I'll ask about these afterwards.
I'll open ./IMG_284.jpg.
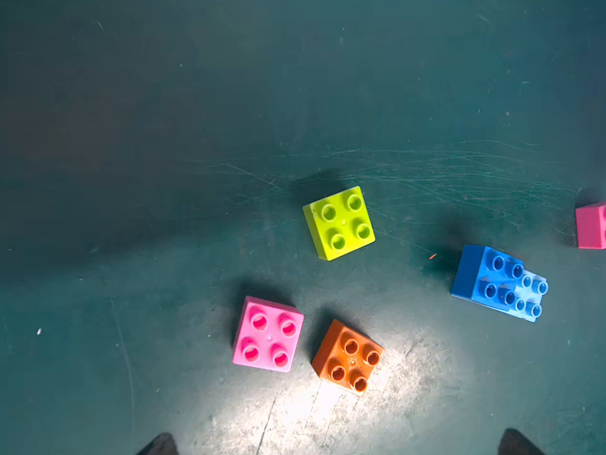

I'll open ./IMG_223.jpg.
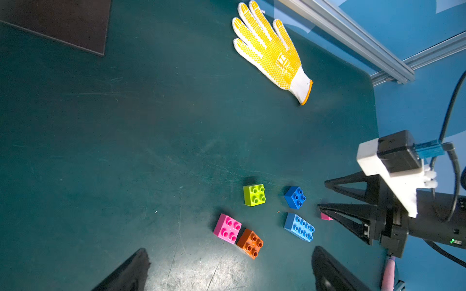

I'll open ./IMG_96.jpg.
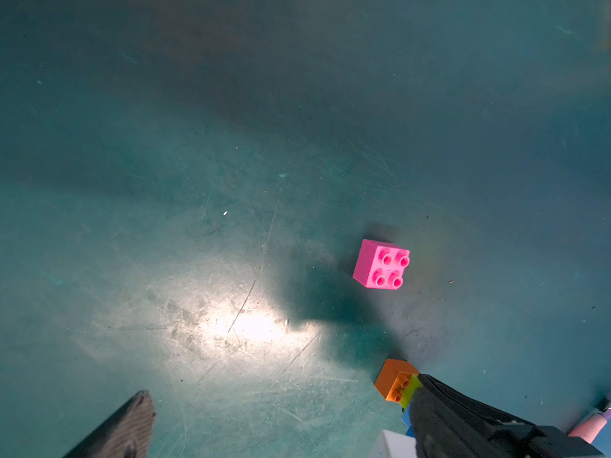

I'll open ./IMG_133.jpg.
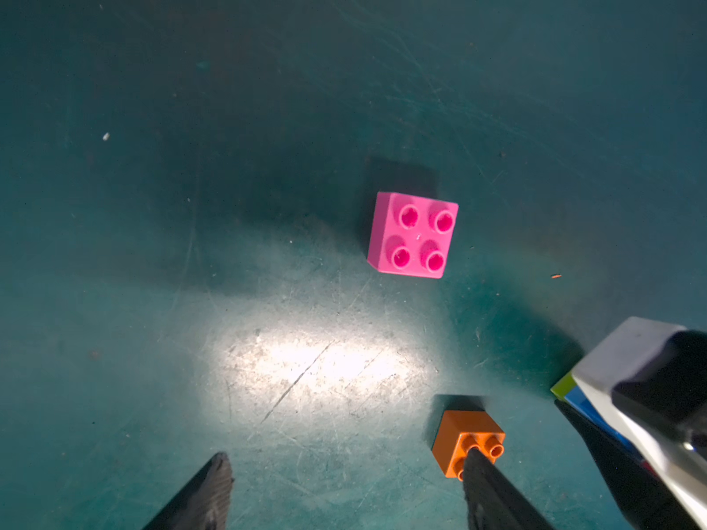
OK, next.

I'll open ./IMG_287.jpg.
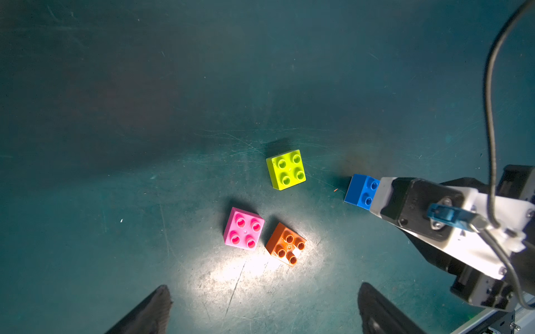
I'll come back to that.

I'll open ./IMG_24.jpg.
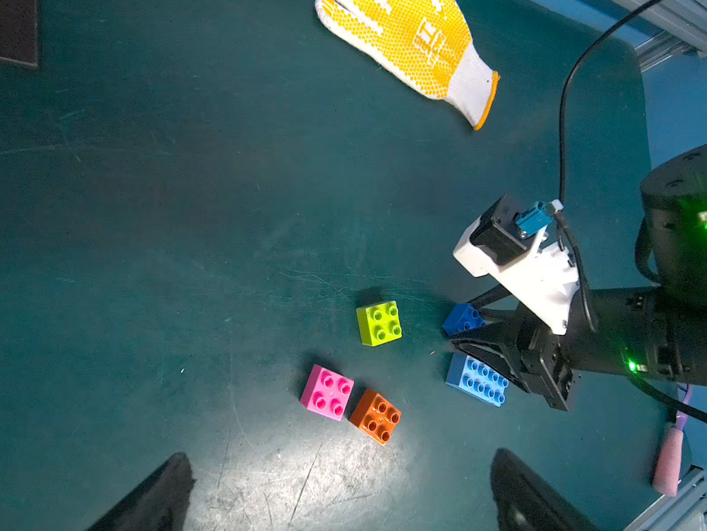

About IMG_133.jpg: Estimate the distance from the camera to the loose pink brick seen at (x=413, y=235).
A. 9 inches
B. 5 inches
B
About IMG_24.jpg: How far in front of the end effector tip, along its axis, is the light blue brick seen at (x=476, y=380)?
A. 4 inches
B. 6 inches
B
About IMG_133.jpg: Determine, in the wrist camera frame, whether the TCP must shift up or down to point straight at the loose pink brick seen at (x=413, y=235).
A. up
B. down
A
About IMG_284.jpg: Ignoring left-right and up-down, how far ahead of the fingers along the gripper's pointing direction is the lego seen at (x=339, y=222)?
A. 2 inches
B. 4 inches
B
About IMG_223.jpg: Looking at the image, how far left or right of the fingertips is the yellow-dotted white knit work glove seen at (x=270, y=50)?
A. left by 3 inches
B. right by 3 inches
B
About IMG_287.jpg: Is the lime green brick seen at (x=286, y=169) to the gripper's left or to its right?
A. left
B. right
B
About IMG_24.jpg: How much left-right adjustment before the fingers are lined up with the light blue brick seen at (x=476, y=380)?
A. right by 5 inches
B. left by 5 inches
A
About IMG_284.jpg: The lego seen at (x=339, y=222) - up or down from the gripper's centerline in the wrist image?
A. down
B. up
B
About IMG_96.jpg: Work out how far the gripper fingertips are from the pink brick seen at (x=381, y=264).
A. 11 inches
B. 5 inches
B
